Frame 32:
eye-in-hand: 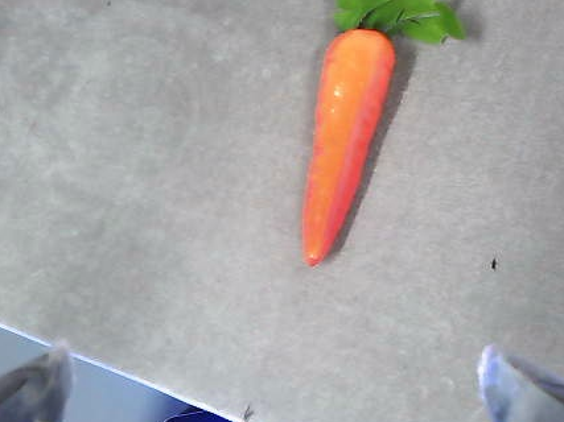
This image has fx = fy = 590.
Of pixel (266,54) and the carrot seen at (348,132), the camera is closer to the carrot seen at (348,132).
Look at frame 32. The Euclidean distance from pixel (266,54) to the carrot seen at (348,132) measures 10.5 centimetres.
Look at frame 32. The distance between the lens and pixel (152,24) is 45.2 centimetres.
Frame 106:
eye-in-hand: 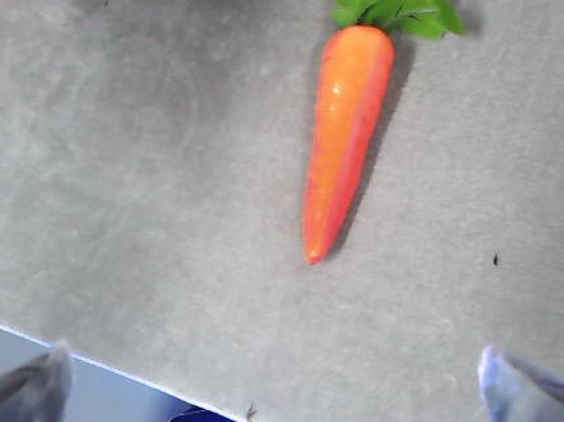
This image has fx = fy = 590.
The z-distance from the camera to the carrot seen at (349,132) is 34.1 centimetres.
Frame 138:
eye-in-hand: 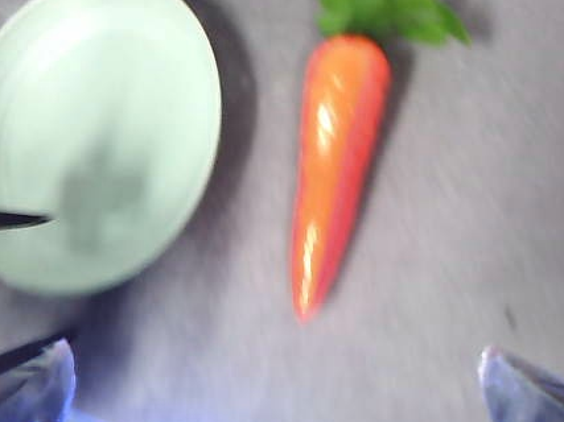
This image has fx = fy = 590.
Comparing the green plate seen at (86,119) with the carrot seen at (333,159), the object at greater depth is the green plate.
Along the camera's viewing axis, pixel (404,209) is 31.0 centimetres out.
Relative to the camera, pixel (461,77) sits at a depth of 31.4 centimetres.
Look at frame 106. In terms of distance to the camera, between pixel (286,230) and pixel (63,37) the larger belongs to pixel (63,37).
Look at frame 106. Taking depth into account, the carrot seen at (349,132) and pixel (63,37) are 26.4 centimetres apart.
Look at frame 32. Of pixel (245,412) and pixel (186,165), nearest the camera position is pixel (245,412).
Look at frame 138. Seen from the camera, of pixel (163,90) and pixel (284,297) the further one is pixel (163,90).
